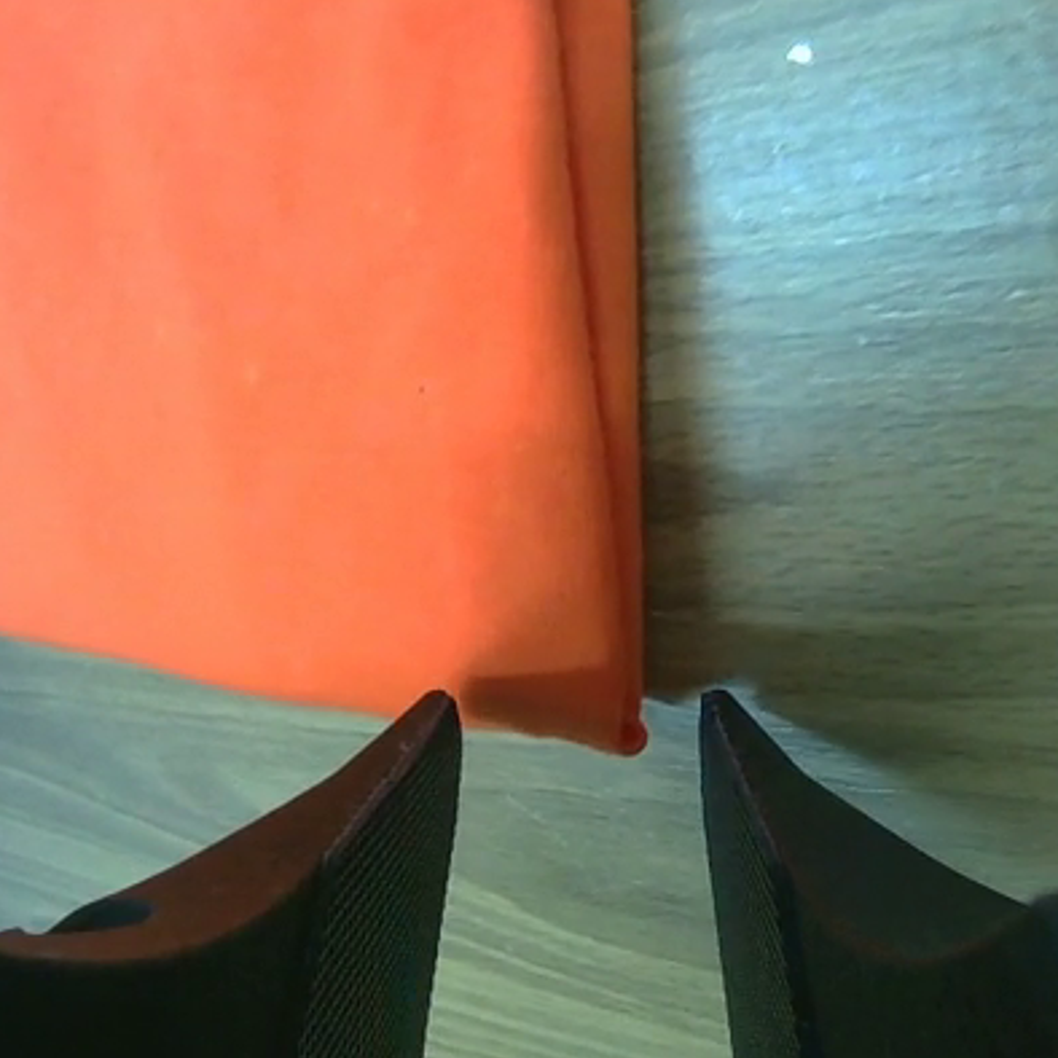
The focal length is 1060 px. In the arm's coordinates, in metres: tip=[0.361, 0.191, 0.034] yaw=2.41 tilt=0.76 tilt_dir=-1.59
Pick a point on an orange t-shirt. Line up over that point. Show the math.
Orange t-shirt: at (208, 304)
Where the gripper would land: (590, 705)
Error right in the picture ≈ -0.071 m
Error up in the picture ≈ 0.055 m
Picture right, in the arm's axes = (cos(yaw), sin(yaw)) = (cos(2.41), sin(2.41)) = (-0.744, 0.668)
Picture up, in the arm's axes = (-sin(yaw), cos(yaw)) = (-0.668, -0.744)
Move = error right · picture right + error up · picture up = -0.071 · (-0.744, 0.668) + 0.055 · (-0.668, -0.744) = (0.016, -0.088) m
Target = tip + move = (0.361, 0.191) + (0.016, -0.088) = (0.377, 0.103) m
Distance to move = √(0.016² + (-0.088)²) = 0.089 m
Lined up before moving (within 0.02 m)? 0.089 ≥ 0.02, so no
